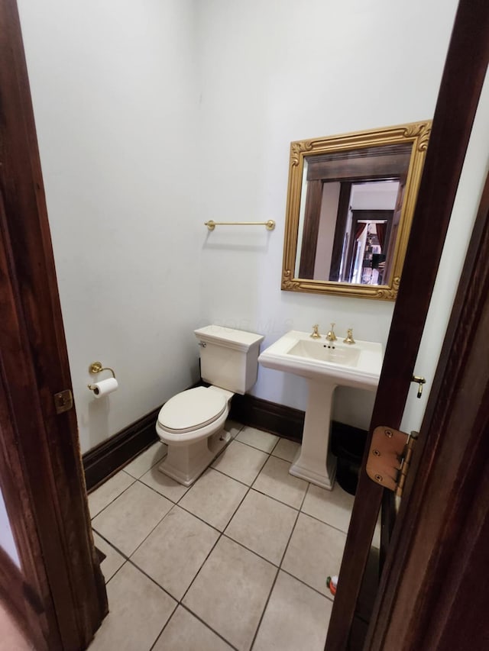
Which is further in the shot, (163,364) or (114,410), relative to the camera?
(163,364)

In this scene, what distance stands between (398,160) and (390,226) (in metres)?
0.31

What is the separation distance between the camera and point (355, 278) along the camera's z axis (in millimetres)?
1521

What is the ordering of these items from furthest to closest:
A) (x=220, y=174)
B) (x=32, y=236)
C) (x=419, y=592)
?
(x=220, y=174) → (x=32, y=236) → (x=419, y=592)

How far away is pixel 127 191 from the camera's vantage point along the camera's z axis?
143 centimetres

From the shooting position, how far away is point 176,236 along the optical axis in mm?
1775

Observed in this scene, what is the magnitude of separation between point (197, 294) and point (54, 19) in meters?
1.44

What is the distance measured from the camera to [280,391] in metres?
1.91

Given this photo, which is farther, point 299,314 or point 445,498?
point 299,314

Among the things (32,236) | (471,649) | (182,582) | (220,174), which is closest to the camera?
(471,649)

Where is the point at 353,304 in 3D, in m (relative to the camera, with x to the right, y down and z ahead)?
(0.63, -0.12, 1.56)

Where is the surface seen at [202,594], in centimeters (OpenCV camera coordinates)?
(-17, 106, 105)

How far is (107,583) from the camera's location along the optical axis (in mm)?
1084

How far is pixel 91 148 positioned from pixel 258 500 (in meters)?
1.95

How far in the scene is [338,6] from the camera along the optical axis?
1.31m

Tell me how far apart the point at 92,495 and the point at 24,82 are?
172 cm

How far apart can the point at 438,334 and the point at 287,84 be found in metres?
1.57

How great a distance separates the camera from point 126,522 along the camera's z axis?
4.33 ft

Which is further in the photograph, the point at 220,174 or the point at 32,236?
the point at 220,174

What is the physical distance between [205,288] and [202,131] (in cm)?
104

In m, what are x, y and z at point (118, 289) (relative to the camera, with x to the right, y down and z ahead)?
(-0.69, -0.20, 1.46)

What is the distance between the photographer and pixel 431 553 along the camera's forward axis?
282mm

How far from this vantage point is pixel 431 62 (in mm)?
1197
